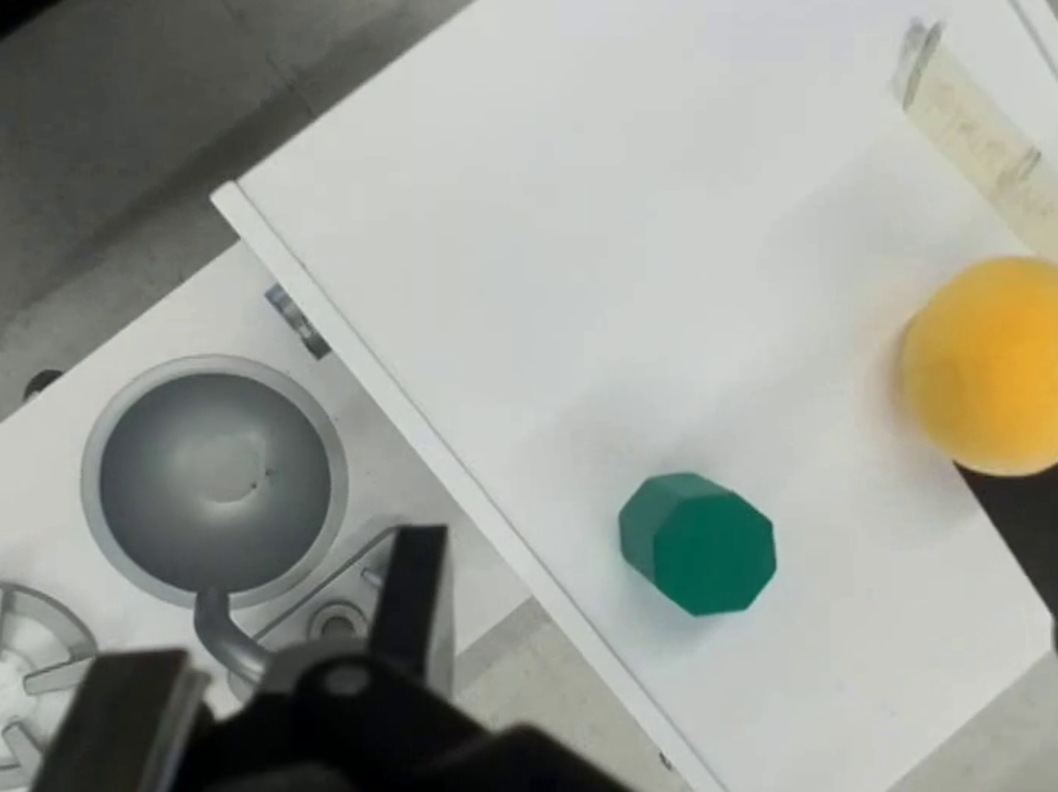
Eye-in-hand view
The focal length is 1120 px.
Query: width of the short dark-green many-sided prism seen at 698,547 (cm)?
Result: 5
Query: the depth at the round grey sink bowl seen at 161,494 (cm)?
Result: 72
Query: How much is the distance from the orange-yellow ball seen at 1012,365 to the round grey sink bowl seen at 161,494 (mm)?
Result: 552
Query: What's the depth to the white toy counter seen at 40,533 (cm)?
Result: 69
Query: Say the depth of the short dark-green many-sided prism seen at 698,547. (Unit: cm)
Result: 33
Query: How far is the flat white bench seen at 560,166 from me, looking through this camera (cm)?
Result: 35
